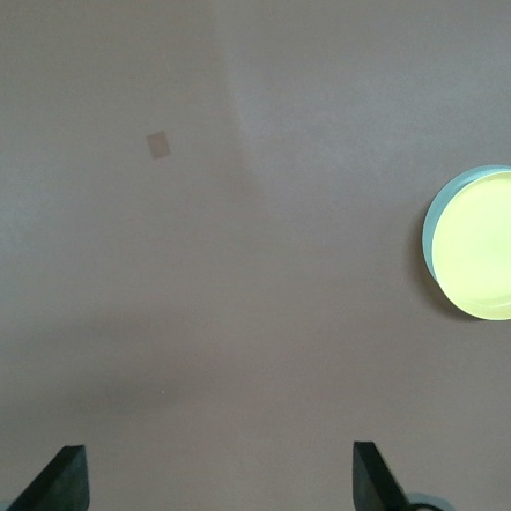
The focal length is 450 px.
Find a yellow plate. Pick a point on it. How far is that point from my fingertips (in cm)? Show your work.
Where the fingertips would meet: at (222, 451), depth ~ 16.4 cm
Yellow plate: at (505, 231), depth ~ 57.7 cm
Forward = object depth - fingertip depth = 57.7 - 16.4 = 41.3 cm
Right of the fingertips ~ 34.1 cm
Down from the fingertips ~ -12.8 cm
Straight-line distance = sqrt(forward**2 + right**2 + down**2) = sqrt(41.3**2 + 34.1**2 + (-12.8)**2) = 55.1 cm
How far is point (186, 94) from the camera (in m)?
0.543
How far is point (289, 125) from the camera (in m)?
0.554
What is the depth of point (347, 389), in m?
0.608
